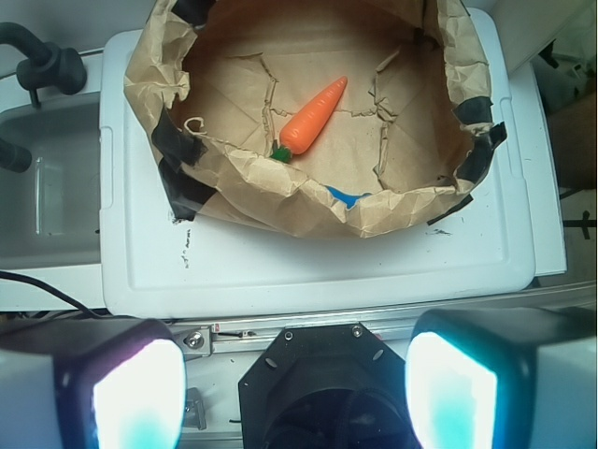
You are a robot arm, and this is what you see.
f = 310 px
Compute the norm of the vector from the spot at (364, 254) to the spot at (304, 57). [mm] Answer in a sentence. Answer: The Euclidean distance from the spot at (364, 254) to the spot at (304, 57) measures 204mm.
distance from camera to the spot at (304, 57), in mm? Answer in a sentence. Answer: The photo places the spot at (304, 57) at a depth of 304mm.
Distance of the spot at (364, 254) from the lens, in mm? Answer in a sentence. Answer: By my estimate, the spot at (364, 254) is 285mm from the camera.
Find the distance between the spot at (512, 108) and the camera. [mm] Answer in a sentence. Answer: Relative to the camera, the spot at (512, 108) sits at a depth of 291mm.
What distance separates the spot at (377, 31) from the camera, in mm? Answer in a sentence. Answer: The camera sees the spot at (377, 31) at a depth of 294mm.
